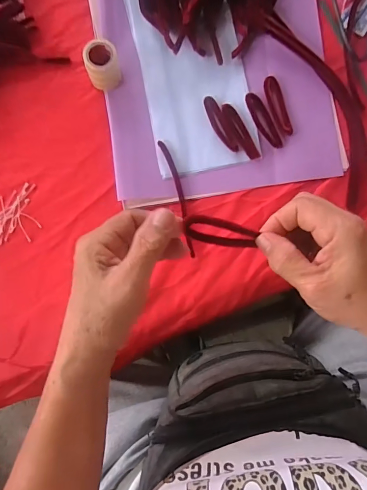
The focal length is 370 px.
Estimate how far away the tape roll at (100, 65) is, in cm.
42.0
